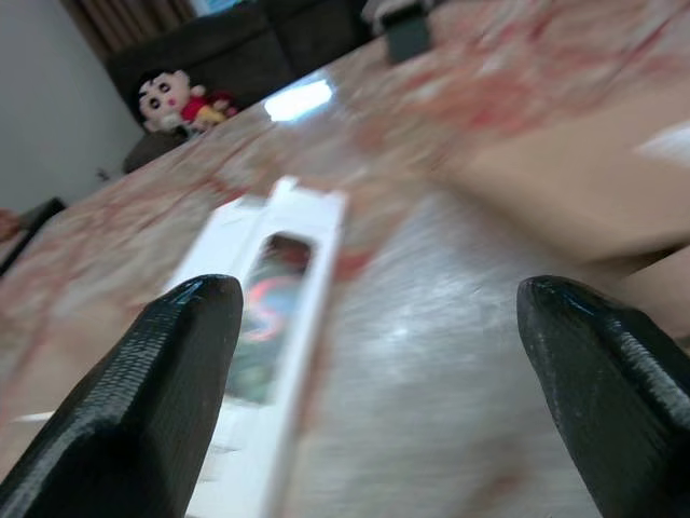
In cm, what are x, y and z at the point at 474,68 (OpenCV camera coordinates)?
(14.5, -21.4, 49.4)

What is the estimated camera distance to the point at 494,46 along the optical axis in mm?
522

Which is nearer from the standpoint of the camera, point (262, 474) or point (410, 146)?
point (262, 474)

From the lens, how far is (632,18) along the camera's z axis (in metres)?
0.425

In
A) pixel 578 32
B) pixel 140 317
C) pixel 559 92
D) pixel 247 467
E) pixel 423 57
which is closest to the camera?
pixel 140 317

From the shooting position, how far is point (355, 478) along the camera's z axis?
177 millimetres

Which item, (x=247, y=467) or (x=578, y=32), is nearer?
(x=247, y=467)

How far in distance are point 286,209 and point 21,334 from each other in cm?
33.1

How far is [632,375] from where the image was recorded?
6.3 centimetres

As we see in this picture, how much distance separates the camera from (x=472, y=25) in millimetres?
638

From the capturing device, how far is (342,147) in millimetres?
469

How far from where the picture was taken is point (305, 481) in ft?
0.607

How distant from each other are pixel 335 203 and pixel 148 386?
0.978 ft

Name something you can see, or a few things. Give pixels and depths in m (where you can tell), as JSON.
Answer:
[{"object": "white box", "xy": [270, 314], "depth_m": 0.255}, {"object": "cardboard", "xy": [582, 183]}]

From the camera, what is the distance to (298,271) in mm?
286

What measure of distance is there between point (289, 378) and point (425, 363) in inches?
2.79

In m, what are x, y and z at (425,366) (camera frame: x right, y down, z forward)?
(0.037, 0.052, 0.205)

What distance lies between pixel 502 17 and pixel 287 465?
0.640 m
